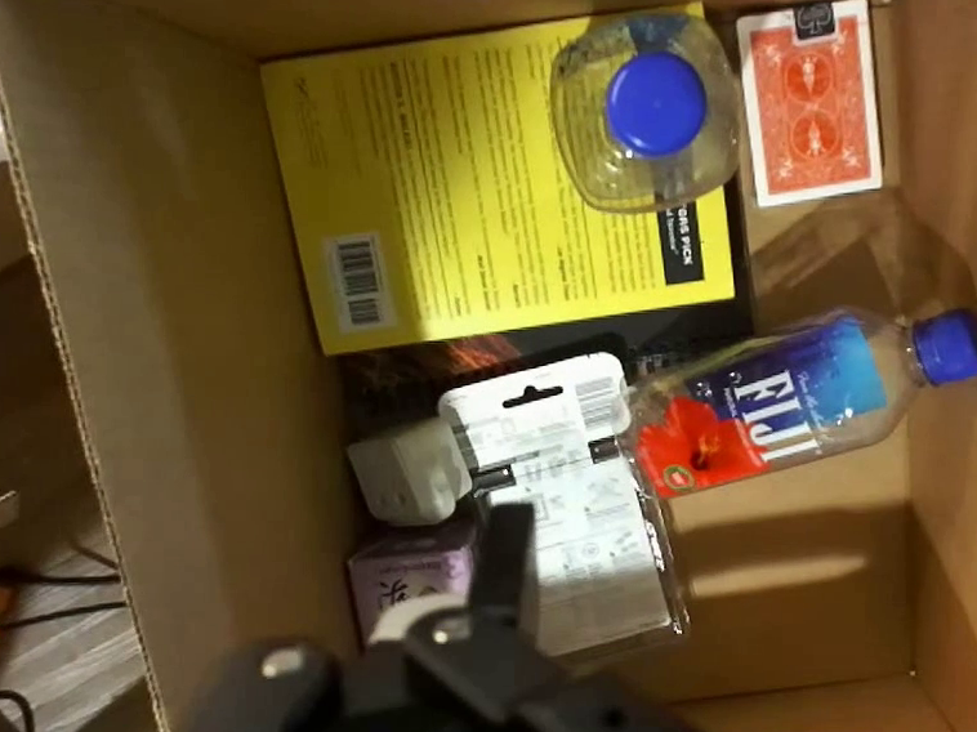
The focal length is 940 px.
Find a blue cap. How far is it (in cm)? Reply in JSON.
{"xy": [654, 92], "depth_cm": 28.2}
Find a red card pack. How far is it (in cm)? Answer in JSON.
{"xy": [803, 44], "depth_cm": 47.0}
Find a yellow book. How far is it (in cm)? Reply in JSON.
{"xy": [454, 240], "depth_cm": 46.1}
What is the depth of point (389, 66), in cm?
44.0
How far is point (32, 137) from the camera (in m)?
0.248
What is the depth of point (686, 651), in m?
0.565
